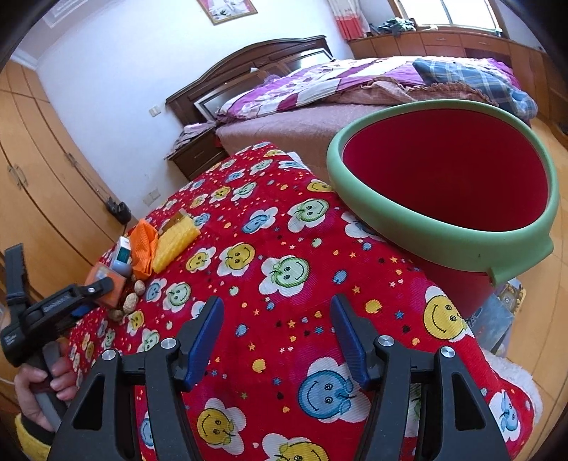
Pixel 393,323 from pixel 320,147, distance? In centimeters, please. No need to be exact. 73 centimeters
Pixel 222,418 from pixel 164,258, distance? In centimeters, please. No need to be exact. 19 centimeters
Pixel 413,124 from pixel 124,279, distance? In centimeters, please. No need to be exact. 43 centimeters
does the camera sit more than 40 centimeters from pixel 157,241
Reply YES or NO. NO
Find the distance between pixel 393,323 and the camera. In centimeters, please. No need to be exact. 9 centimeters
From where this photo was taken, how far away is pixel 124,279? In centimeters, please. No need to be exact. 23 centimeters
